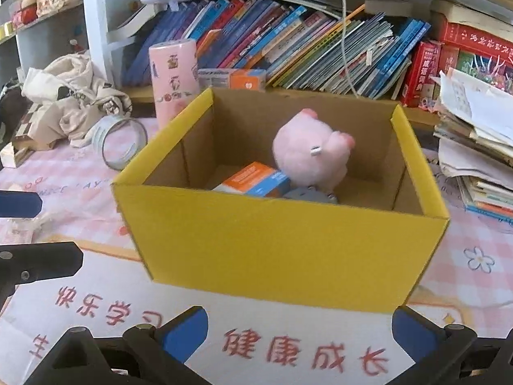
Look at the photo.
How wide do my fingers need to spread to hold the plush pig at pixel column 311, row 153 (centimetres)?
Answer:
It's about 8.7 centimetres across.
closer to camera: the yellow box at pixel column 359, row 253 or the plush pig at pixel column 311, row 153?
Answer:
Pretty sure it's the yellow box.
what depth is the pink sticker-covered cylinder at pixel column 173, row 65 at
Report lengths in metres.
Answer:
0.402 metres.
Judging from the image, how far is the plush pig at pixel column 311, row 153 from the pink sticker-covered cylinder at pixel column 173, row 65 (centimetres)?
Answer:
It comes to 30.9 centimetres.
